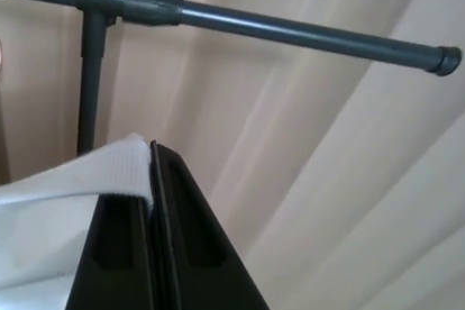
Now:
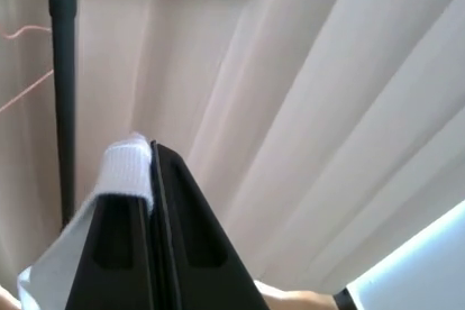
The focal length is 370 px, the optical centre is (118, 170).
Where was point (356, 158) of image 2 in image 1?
[384, 229]
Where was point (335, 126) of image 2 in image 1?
[361, 192]
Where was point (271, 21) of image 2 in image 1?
[301, 83]
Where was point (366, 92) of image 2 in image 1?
[396, 163]
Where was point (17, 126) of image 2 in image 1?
[54, 145]
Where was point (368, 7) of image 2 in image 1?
[399, 81]
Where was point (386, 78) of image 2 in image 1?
[418, 151]
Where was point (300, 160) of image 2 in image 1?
[323, 220]
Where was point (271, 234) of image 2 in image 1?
[289, 293]
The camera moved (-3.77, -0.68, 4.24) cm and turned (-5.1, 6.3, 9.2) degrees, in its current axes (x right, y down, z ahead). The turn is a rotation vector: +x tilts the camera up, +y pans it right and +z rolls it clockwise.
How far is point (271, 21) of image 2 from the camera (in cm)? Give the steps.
In image 1: (301, 83)
Lens distortion: small
Without the rotation = (301, 83) rotated by (5.1, -6.3, -9.2) degrees = (239, 27)
Disparity in x = 239 - 271 = -32 px
Pixels from centre = 239 - 118 = 121 px
Depth = (focal length * move right - pixels from centre * move ahead) / disparity = (370 * (-3.77) - 121 * 4.24) / (-32) = (-1394.9 - 513.04) / (-32) = -1907.94 / (-32) = 59.6 cm
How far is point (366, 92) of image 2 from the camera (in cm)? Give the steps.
In image 1: (396, 163)
Lens distortion: small
Without the rotation = (396, 163) rotated by (5.1, -6.3, -9.2) degrees = (333, 93)
Disparity in x = 333 - 366 = -33 px
Pixels from centre = 333 - 118 = 215 px
Depth = (focal length * move right - pixels from centre * move ahead) / disparity = (370 * (-3.77) - 215 * 4.24) / (-33) = (-1394.9 - 911.6) / (-33) = -2306.5 / (-33) = 69.9 cm
